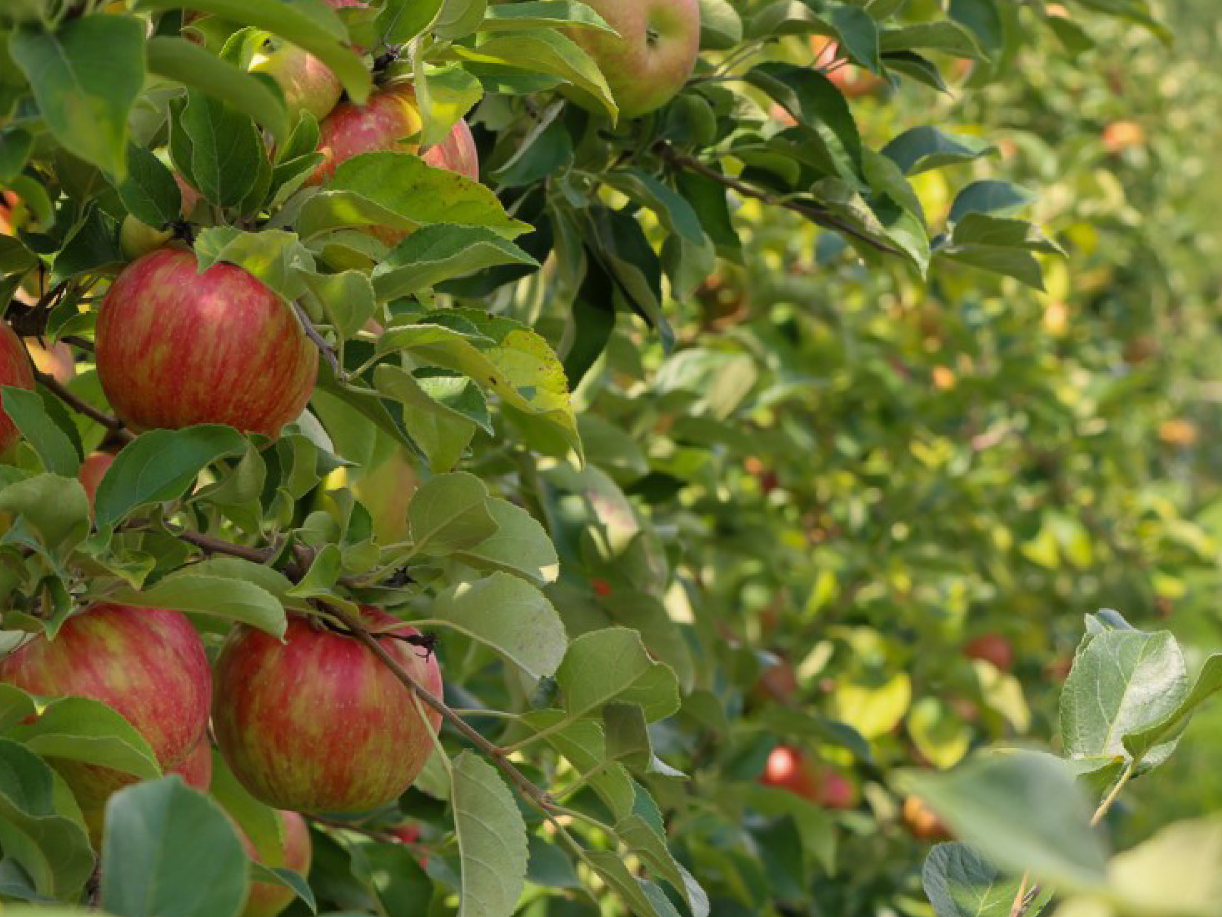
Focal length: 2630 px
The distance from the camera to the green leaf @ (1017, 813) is 23 in.
